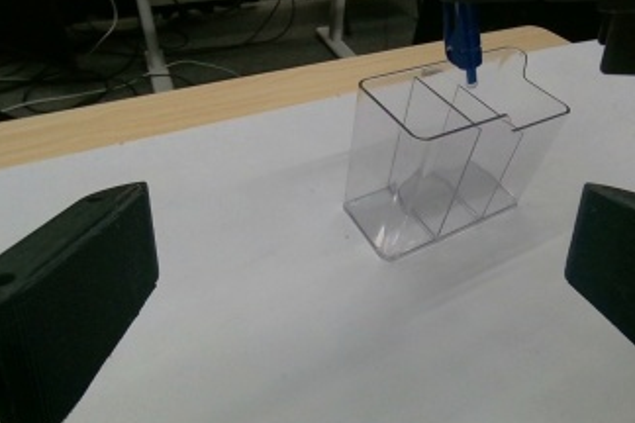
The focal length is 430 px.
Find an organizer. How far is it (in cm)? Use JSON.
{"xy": [451, 169], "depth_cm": 23.6}
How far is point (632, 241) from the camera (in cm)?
8.0
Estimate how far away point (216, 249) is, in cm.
27.4
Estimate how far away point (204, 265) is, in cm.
26.5
